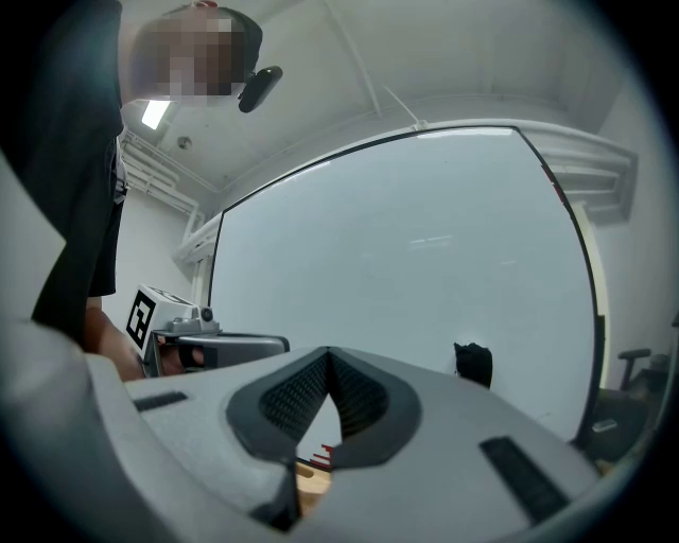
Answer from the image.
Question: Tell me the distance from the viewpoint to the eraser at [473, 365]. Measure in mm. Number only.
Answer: 186

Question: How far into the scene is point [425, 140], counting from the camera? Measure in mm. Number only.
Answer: 360

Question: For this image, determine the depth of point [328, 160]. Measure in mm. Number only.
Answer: 472

